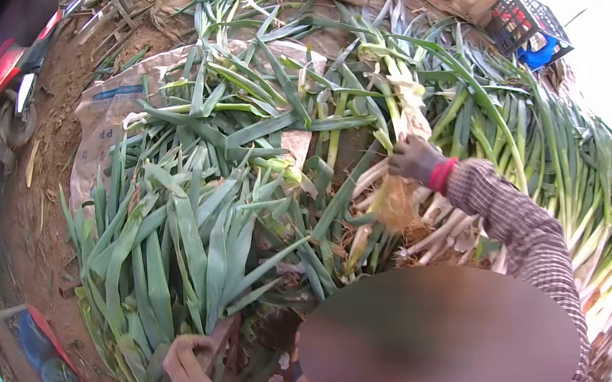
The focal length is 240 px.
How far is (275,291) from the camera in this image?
2.145 ft

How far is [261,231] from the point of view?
24.40 inches

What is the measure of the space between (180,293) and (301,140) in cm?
50.6

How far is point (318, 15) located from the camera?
0.761 metres

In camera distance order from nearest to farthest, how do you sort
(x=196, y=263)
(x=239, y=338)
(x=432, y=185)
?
(x=196, y=263) < (x=432, y=185) < (x=239, y=338)

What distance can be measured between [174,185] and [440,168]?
0.473m

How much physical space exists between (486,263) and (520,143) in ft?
1.122

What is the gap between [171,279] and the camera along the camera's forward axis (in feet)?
1.142

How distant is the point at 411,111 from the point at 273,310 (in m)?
0.681

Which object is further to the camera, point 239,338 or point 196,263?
point 239,338

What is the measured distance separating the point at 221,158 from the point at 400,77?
0.553m

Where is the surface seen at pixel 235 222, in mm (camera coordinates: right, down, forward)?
(-130, 57, 420)

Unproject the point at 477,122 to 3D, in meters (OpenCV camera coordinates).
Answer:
(0.492, -0.207, 0.541)

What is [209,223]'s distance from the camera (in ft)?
1.501

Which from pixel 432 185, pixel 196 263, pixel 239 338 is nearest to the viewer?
pixel 196 263

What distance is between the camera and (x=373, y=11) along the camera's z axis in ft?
2.723

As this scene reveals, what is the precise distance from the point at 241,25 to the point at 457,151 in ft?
2.944

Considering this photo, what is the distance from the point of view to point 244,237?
0.453 metres

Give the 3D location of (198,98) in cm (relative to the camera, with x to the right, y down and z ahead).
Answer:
(-29.0, -25.1, 56.4)

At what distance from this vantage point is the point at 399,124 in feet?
1.770

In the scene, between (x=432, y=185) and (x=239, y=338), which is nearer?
(x=432, y=185)

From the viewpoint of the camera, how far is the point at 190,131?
1.937ft
